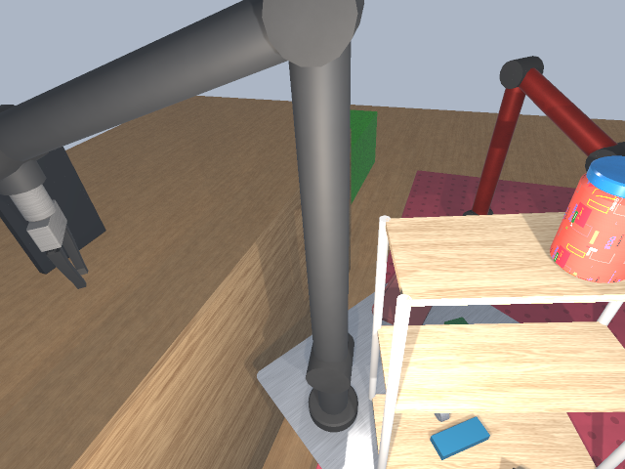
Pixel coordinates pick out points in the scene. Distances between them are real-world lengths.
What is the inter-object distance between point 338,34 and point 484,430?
82.9 cm

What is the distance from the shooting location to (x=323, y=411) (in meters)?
0.824

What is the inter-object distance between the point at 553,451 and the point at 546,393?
0.930ft

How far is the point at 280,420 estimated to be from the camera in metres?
1.591

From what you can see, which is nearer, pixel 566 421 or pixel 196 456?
pixel 566 421

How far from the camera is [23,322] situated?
7.215 ft

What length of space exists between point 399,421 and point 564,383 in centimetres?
36.2

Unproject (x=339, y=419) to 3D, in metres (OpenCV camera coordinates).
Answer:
(0.061, 0.420, 0.808)

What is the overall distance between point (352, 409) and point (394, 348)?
435mm

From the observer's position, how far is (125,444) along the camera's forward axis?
711 mm

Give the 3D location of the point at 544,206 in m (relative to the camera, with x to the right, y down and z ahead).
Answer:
(0.966, -0.116, 1.482)

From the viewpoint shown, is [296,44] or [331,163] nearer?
[296,44]

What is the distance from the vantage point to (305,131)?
419 millimetres

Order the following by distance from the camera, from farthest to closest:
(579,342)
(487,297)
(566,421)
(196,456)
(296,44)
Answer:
(196,456), (566,421), (579,342), (487,297), (296,44)

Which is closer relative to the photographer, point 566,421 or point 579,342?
point 579,342

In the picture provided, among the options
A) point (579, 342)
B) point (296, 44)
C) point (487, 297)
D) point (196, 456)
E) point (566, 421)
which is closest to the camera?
point (296, 44)

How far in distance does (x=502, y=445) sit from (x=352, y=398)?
1.087ft

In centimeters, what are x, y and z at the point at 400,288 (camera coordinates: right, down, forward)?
(11.0, 6.8, 44.3)

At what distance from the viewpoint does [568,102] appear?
75.3 cm

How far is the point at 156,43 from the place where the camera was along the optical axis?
0.400 metres

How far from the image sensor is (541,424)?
794 millimetres

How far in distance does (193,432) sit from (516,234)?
2.979 feet

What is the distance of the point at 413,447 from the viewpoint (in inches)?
30.48
